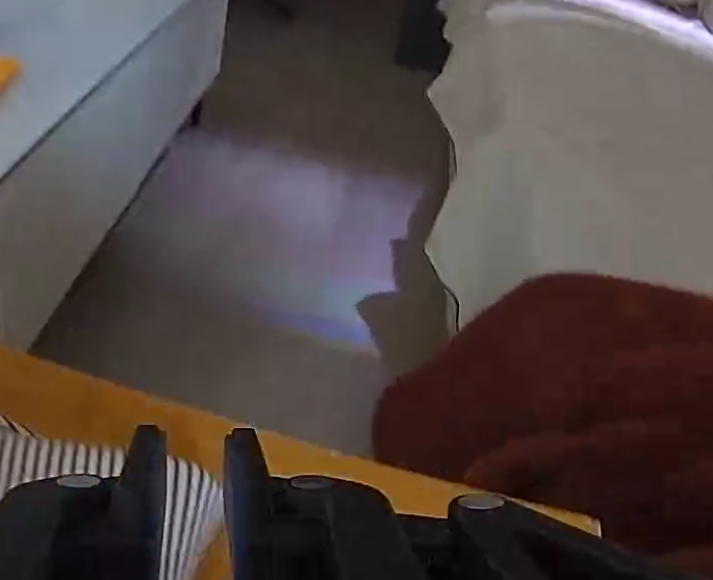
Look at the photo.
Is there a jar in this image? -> no
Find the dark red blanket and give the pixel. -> 703,443
